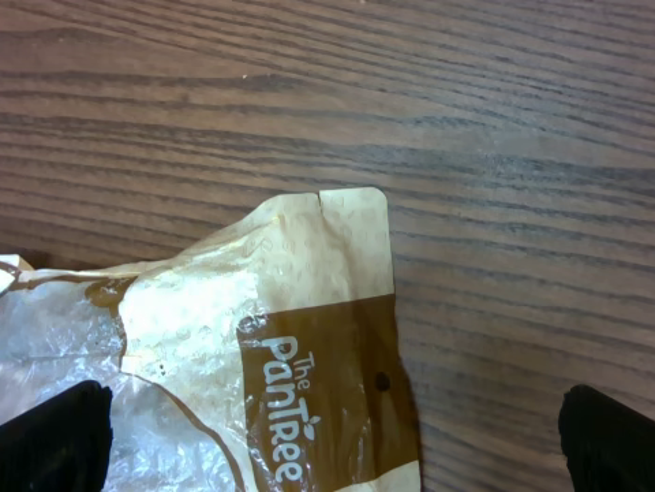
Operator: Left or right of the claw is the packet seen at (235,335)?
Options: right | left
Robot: left
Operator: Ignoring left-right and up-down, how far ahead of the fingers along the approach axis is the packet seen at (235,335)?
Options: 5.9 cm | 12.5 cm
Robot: 5.9 cm
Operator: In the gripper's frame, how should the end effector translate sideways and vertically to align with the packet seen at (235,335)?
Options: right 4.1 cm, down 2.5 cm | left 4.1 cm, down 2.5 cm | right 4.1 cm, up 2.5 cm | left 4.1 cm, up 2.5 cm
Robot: left 4.1 cm, down 2.5 cm
